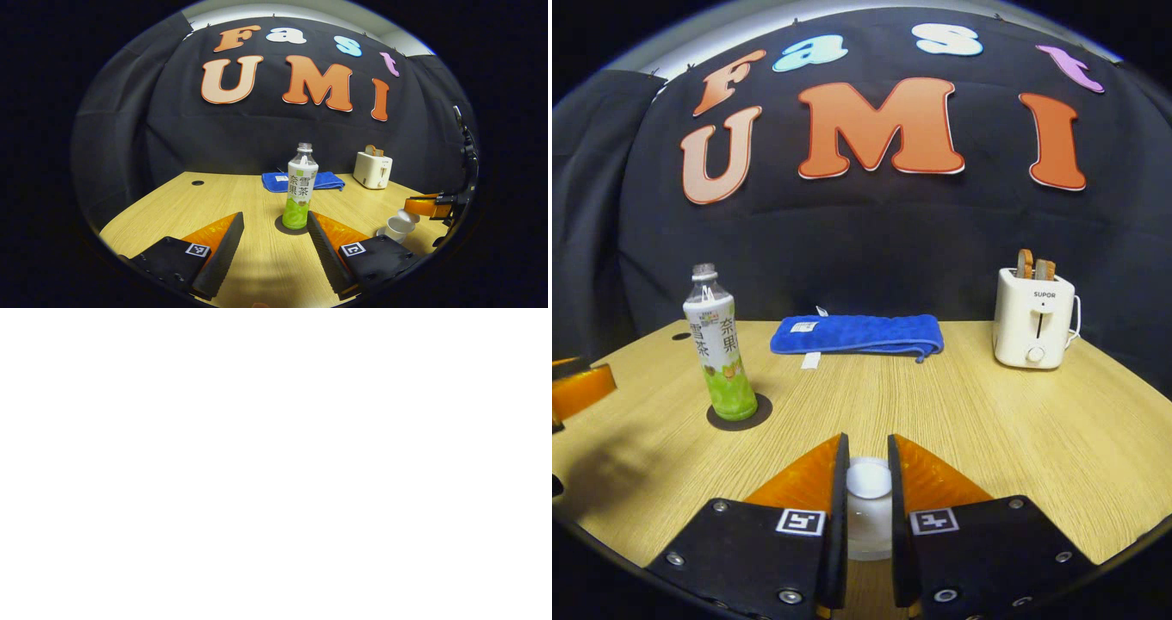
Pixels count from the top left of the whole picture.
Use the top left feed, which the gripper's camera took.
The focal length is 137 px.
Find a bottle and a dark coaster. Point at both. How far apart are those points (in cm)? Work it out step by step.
Bottle: at (300, 188), depth: about 26.4 cm
Dark coaster: at (279, 227), depth: about 31.9 cm
Gap across the image: about 14.3 cm
Depth gap = 31.9 - 26.4 = 5.5 cm
Straight-line distance = sqrt(gap across the image^2 + depth gap^2) = sqrt(14.3^2 + 5.5^2) = 15.3 cm
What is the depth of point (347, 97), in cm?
63.2
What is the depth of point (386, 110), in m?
0.657
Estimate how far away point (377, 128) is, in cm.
69.9
